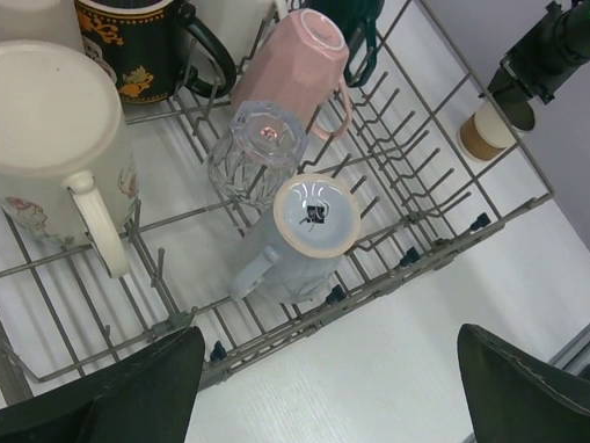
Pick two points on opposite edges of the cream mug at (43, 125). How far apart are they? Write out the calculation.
Actual size: about 14.1 cm
Endpoints: (43, 42), (43, 241)
Size in pixels = 241 - 42 = 199 px
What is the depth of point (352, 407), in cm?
44.2
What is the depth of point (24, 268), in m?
0.35
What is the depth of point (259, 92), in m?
0.43
